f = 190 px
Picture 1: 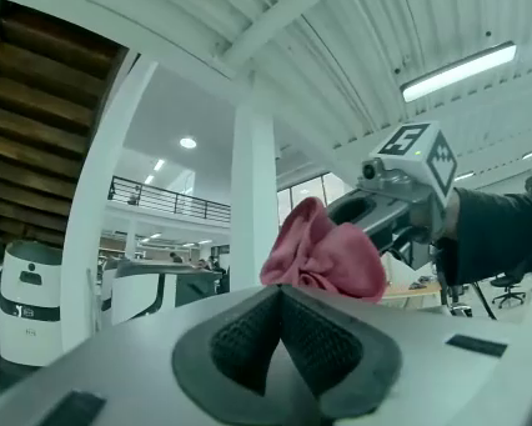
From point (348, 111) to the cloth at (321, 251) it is 234.2 centimeters.
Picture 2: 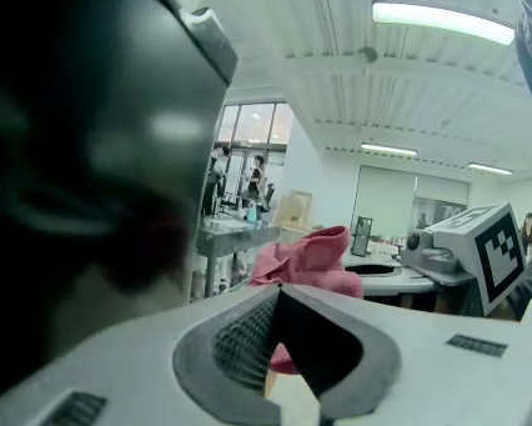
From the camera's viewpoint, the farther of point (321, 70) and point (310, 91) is point (310, 91).
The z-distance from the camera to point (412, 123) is 270.2 centimeters.
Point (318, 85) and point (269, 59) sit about 102.2 centimeters from each other.
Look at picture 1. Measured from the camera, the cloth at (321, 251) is 15.7 centimeters away.
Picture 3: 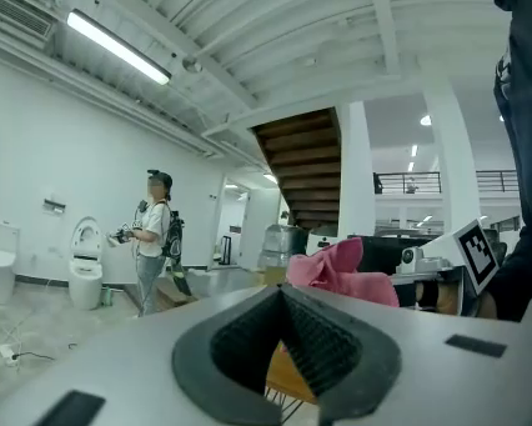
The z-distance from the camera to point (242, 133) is 286.6 centimeters.
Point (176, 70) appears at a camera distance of 186.9 centimeters.
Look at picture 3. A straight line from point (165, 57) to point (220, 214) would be 307.4 centimeters long.
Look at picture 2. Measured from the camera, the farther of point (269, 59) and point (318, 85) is point (318, 85).
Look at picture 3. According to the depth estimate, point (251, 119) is 242.3 centimeters from the camera.
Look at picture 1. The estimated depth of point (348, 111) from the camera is 192.4 centimeters.
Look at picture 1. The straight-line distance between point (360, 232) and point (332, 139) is 268.6 centimeters.
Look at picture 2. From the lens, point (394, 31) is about 113.1 centimeters away.
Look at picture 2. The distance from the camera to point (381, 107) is 260.1 centimeters.
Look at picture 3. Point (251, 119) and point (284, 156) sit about 89.6 centimeters from each other.
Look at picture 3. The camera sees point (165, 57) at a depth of 163.7 centimeters.
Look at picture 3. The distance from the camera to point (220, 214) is 409.8 centimeters.
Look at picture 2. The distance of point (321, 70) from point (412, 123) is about 222.6 centimeters.
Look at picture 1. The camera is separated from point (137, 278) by 103.8 centimeters.
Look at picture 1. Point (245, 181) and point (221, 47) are 117.4 centimeters apart.
